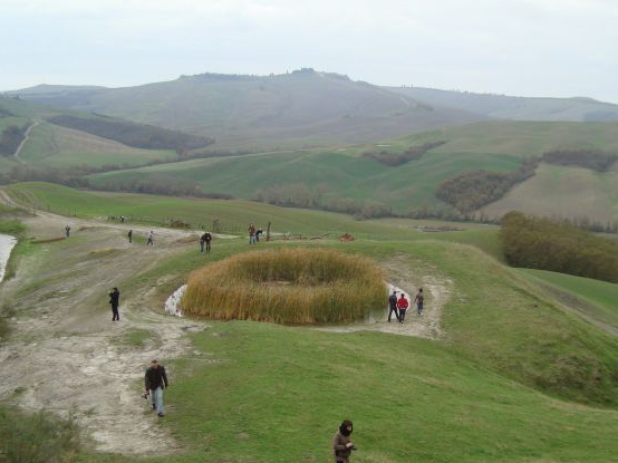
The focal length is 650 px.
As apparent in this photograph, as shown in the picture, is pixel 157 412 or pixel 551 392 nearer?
pixel 157 412

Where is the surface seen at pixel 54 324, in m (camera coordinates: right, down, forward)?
(-12.16, 4.45, 31.38)

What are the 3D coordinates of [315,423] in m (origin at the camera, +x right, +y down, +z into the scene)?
(0.16, 5.09, 16.96)

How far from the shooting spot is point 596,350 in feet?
98.6

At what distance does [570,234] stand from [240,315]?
181 feet

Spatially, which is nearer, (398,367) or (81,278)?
(398,367)

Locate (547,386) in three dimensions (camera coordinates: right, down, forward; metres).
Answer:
(9.79, 6.38, 26.01)

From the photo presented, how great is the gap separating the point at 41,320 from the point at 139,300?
473cm

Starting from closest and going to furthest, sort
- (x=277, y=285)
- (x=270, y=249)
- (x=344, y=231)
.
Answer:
(x=277, y=285) → (x=270, y=249) → (x=344, y=231)

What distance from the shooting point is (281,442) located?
15.8 meters

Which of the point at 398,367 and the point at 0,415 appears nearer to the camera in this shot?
the point at 0,415

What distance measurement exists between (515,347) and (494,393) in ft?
20.4

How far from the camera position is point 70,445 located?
9996 mm

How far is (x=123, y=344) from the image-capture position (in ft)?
82.0

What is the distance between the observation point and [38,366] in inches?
889

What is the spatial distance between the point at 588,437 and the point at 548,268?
158 ft

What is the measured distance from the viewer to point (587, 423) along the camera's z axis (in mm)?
19975

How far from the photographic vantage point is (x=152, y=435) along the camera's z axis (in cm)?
1661

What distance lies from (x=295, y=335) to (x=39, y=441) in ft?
54.9

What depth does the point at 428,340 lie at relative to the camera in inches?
1103

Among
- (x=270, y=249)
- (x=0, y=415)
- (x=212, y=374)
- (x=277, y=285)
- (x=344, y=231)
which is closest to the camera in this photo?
(x=0, y=415)

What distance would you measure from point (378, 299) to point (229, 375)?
13.9 metres

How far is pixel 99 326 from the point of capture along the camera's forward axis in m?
28.6
